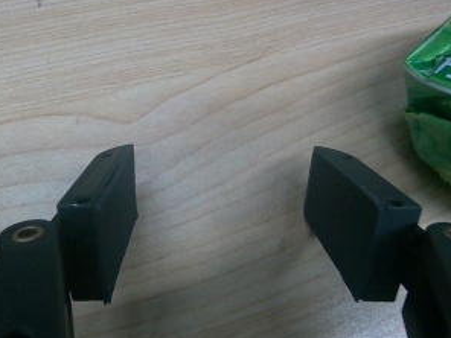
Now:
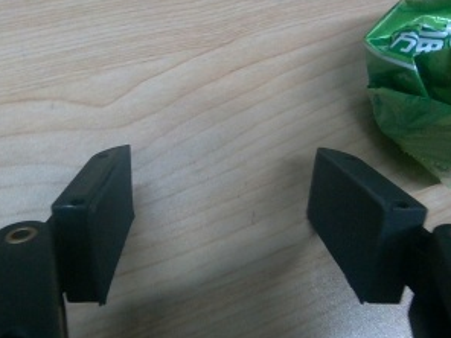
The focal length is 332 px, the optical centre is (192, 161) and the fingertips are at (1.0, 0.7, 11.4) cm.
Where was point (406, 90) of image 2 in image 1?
[450, 118]
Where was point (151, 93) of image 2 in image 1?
[178, 110]
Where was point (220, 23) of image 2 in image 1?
[248, 38]
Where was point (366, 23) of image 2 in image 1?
[401, 40]
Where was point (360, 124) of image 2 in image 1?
[394, 147]
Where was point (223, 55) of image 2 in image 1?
[251, 72]
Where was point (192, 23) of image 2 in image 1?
[220, 38]
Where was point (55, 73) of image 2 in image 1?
[81, 87]
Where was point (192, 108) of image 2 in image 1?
[220, 127]
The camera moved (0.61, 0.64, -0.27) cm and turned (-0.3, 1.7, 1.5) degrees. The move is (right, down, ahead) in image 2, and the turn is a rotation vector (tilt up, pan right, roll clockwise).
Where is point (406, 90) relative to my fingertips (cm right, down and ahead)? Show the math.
Match in image 1: (450, 118)
Lens distortion: small
Without the rotation = (450, 118) rotated by (0.3, -1.7, -1.5) degrees = (434, 111)
Parallax in x = 434 - 406 = 28 px
Pixels from centre = 434 - 192 = 242 px
Depth = (focal length * move right - pixels from centre * move ahead) / parallax = (332 * 0.61 - 242 * (-0.27)) / 28 = (202.52 - (-65.34)) / 28 = 267.86 / 28 = 9.6 cm
Right of the camera = (x - centre x) * depth / focal length = (406 - 192) * 9.6 / 332 = 6.2 cm
Down from the camera = (y - centre y) * depth / focal length = (90 - 161) * 9.6 / 332 = -2.1 cm
From the fingertips = (right, down, depth) - fingertips = (6.2, -2.1, 9.6) - (1.0, 0.7, 11.4) = (5.2, -2.8, -1.8) cm
Would closing now pinch that exact spot? no
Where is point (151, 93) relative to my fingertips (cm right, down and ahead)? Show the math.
Match in image 1: (178, 110)
Lens distortion: small
Without the rotation = (178, 110) rotated by (0.3, -1.7, -1.5) degrees = (167, 109)
Parallax in x = 167 - 151 = 16 px
Pixels from centre = 167 - 192 = -25 px
Depth = (focal length * move right - pixels from centre * move ahead) / parallax = (332 * 0.61 - (-25) * (-0.27)) / 16 = (202.52 - 6.75) / 16 = 195.77 / 16 = 12.2 cm
Right of the camera = (x - centre x) * depth / focal length = (151 - 192) * 12.2 / 332 = -1.5 cm
Down from the camera = (y - centre y) * depth / focal length = (93 - 161) * 12.2 / 332 = -2.5 cm
From the fingertips = (right, down, depth) - fingertips = (-1.5, -2.5, 12.2) - (1.0, 0.7, 11.4) = (-2.5, -3.2, 0.8) cm
Would closing now pinch that exact spot? no
